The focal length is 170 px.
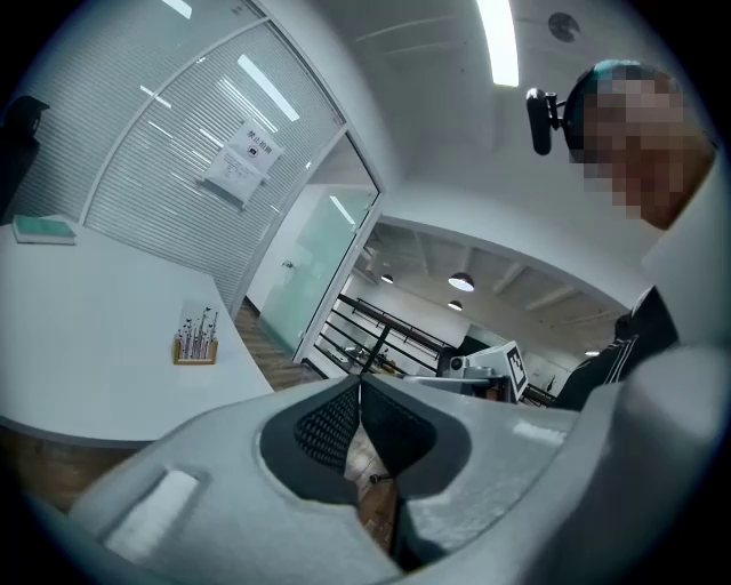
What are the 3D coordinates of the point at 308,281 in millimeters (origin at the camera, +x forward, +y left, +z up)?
(2165, 707, 122)

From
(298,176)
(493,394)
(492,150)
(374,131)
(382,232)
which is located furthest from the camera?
(382,232)

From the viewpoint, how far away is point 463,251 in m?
4.36

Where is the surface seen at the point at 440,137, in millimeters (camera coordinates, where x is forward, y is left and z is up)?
(1973, -1153, 2322)

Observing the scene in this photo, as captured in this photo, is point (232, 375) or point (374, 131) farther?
point (374, 131)

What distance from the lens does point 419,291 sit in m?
6.25

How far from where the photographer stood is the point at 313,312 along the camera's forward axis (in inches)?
79.71

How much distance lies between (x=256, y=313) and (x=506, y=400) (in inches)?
121.73

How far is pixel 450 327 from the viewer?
18.870 ft

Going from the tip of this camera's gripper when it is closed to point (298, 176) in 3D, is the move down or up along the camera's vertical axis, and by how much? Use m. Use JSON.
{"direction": "up", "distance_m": 0.937}

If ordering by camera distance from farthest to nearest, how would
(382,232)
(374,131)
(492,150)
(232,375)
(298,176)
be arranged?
(382,232) > (492,150) > (374,131) > (298,176) > (232,375)

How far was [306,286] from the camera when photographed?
2.16m

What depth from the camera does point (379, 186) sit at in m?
2.00

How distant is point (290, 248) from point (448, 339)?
571.9 centimetres

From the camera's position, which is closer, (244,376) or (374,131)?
(244,376)

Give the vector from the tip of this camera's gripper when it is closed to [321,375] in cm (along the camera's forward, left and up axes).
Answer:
(183.4, 52.1, -97.0)

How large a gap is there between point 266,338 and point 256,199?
1790 mm

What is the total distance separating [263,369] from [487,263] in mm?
5449

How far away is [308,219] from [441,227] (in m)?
1.88

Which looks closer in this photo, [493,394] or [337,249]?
[493,394]

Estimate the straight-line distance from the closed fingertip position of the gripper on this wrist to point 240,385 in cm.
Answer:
41.4

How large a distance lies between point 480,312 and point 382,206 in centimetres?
546.3

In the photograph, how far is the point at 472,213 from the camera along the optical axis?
5.639 feet

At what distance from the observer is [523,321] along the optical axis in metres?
4.82

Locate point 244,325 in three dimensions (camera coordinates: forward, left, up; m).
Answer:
(2.071, 1.622, -0.465)

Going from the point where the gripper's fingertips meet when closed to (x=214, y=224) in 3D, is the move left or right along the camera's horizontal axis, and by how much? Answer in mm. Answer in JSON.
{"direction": "left", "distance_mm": 927}

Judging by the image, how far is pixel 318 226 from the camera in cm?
234.4
